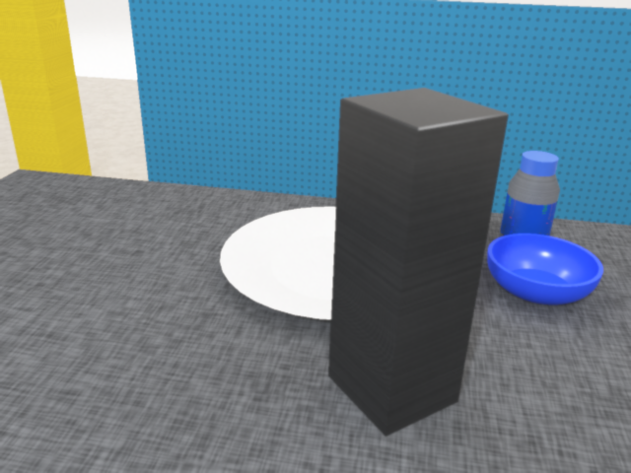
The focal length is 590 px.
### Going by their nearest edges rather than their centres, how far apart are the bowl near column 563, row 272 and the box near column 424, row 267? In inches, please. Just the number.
4

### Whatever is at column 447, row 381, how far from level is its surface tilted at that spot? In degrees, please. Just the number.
90

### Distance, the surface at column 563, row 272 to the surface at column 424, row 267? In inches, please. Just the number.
10

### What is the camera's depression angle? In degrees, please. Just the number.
27

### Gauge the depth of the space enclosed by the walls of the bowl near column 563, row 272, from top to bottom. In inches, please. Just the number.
1

